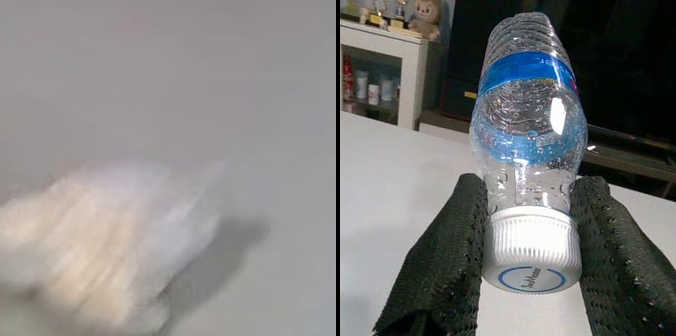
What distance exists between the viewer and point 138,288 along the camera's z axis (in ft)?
0.557

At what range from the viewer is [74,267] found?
0.173 metres

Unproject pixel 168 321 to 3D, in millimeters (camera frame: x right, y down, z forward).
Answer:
(0, 40, 171)

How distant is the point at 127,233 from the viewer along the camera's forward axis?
17.9 centimetres

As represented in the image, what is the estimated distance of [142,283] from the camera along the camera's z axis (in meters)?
0.171

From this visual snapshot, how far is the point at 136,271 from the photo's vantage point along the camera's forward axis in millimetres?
172

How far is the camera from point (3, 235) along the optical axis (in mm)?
184

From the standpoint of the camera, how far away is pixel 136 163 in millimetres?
220

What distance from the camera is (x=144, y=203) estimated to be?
188 millimetres

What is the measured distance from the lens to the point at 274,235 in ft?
0.638

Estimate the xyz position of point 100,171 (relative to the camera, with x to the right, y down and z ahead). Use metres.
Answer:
(-0.022, 0.001, 0.204)

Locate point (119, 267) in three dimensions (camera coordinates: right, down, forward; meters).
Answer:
(-0.013, 0.027, 0.172)
